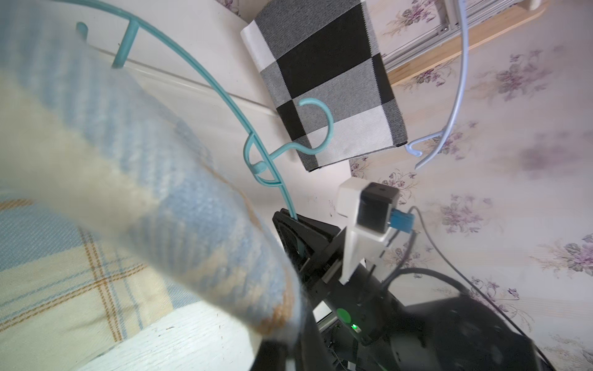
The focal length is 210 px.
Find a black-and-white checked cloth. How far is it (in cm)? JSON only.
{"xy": [309, 41], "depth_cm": 35.2}
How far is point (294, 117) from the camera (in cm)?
45.0
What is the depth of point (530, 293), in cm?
54.1
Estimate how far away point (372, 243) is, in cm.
17.3
